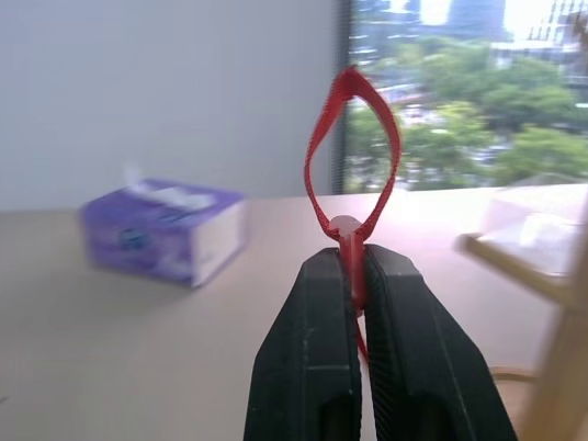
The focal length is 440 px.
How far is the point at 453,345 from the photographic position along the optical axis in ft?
0.214

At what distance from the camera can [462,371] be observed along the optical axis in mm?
62

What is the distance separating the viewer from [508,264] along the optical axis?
232 mm

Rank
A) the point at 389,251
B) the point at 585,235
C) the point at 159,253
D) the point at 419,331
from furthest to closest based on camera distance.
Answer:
the point at 159,253 > the point at 585,235 > the point at 389,251 > the point at 419,331

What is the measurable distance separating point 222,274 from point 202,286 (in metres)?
0.030

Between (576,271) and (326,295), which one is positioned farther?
(576,271)

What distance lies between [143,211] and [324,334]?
40.7cm

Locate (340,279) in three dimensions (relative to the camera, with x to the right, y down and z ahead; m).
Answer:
(0.009, 0.011, 0.079)

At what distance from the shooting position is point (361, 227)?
10.7 cm

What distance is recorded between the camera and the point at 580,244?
18.2 centimetres

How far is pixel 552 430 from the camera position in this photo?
0.210 meters

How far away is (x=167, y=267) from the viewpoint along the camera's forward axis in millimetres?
430

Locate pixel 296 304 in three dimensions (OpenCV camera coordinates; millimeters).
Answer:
(1, 15, 75)

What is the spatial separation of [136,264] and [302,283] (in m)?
0.401

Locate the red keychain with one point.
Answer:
(349, 155)

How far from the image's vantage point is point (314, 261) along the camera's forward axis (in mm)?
88

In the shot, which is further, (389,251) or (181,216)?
(181,216)

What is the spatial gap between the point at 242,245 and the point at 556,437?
1.235 ft
